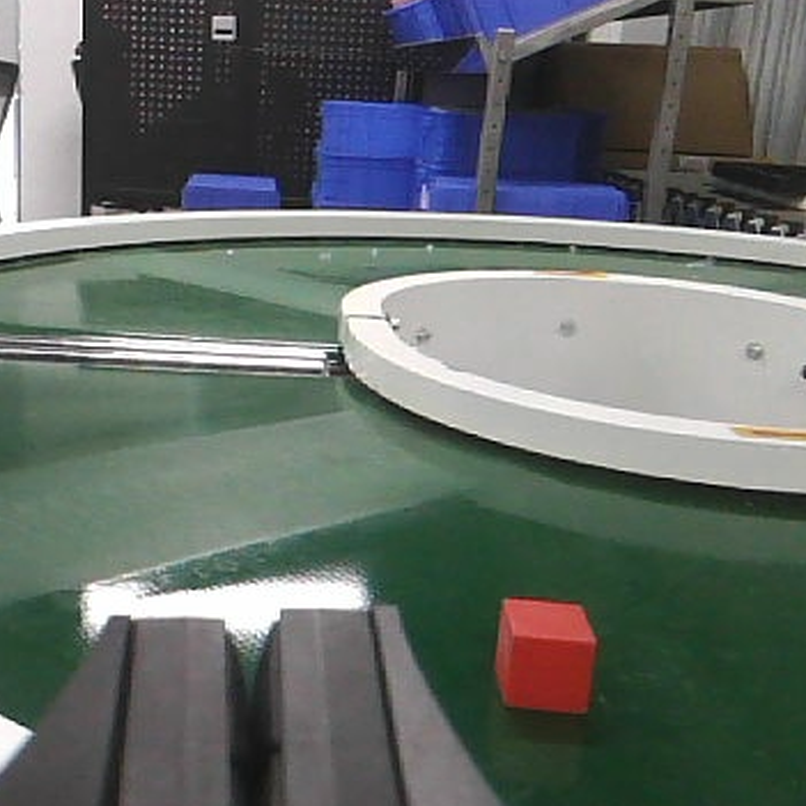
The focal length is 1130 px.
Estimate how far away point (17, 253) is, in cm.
148.3
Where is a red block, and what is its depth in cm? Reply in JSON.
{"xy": [547, 644], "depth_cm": 48.4}
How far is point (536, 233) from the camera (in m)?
1.864
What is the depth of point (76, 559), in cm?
61.4
